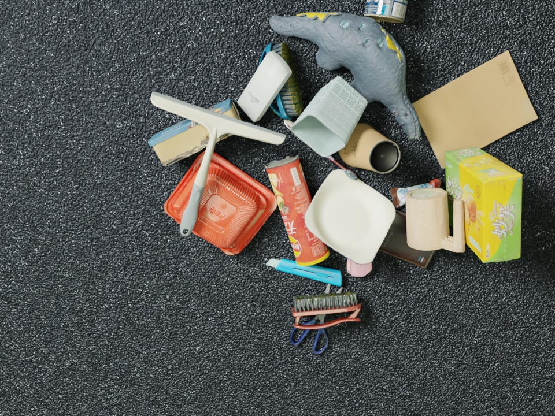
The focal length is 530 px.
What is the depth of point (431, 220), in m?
0.983
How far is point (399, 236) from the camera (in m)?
1.101
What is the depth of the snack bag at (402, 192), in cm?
108.1
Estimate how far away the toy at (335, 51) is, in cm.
97.7
